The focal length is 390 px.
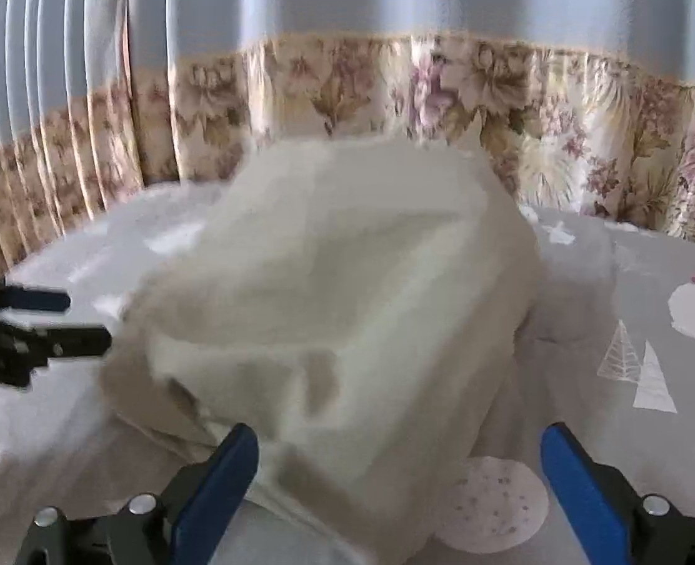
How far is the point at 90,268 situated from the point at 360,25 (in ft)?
1.76

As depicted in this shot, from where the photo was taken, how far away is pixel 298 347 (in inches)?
5.66

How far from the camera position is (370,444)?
113 mm

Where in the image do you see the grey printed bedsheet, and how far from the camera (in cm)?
(679, 469), 13.4 cm

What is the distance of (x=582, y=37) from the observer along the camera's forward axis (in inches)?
14.93

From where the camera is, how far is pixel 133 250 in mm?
448

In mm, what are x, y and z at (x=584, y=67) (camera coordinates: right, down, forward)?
(313, -312, 397)

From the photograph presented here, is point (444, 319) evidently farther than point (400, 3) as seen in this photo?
No

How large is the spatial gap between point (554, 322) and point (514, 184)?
39.8 centimetres

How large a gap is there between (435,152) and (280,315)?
0.476 ft

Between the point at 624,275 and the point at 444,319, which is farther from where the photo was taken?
the point at 624,275

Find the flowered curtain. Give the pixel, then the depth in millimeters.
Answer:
(616, 125), 399 millimeters

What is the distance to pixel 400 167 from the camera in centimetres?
21.1

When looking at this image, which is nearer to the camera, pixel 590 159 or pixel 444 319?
pixel 444 319

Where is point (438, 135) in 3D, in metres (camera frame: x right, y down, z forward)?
(0.130, -0.222, 0.535)

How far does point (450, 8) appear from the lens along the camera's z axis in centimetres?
43.4

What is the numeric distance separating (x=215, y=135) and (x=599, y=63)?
685mm

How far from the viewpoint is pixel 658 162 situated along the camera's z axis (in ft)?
1.51

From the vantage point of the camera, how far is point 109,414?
0.21 meters
